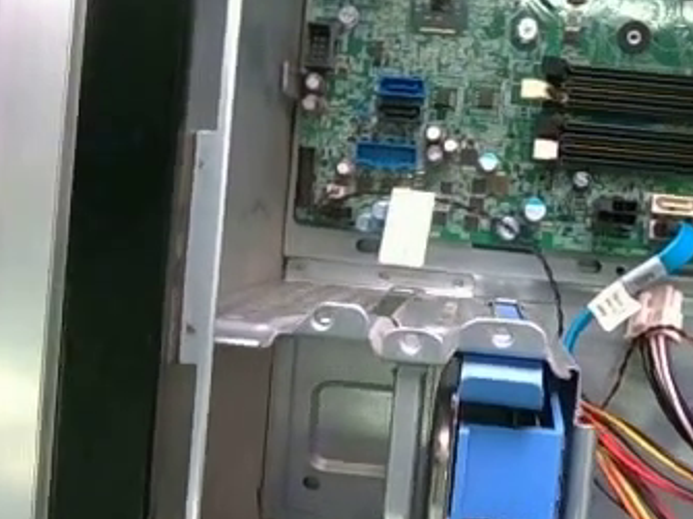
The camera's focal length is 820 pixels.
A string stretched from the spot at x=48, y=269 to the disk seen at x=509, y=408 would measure 23.8 cm.
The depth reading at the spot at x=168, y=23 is 15.1 cm.
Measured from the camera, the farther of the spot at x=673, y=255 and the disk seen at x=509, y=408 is the spot at x=673, y=255.
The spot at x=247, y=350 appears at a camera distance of 28.5 cm.
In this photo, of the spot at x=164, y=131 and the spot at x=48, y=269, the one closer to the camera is the spot at x=164, y=131.
